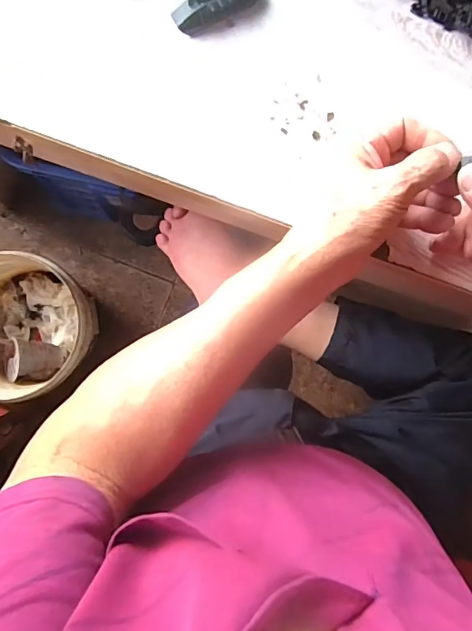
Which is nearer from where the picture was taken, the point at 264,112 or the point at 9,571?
the point at 9,571

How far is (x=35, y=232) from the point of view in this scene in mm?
1088

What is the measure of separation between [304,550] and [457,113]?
0.355 metres

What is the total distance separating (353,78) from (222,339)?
24.2cm

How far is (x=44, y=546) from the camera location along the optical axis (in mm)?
251

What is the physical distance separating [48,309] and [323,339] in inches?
26.67

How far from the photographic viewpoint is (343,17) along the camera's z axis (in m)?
0.369

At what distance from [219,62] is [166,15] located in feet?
0.176

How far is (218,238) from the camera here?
1.811 feet

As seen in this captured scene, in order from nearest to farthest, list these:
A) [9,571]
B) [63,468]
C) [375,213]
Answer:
[9,571] < [375,213] < [63,468]

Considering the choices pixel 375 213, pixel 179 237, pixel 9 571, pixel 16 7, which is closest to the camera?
pixel 9 571

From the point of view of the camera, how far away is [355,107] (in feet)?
1.209

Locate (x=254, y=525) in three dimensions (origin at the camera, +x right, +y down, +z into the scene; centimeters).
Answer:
(1.2, 13.9, 31.9)

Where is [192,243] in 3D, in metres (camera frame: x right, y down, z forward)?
(-0.053, -0.089, 0.568)

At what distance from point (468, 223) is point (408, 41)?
168 mm

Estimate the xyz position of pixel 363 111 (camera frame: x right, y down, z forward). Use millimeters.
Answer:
(104, -165, 369)

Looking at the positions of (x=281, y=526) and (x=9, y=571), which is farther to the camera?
(x=281, y=526)

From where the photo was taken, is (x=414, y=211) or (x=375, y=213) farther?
(x=414, y=211)

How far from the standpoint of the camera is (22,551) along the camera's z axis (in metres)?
0.246

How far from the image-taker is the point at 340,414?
1.990 feet

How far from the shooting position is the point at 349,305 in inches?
21.89

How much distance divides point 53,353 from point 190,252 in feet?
1.823

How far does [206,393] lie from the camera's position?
0.319 meters
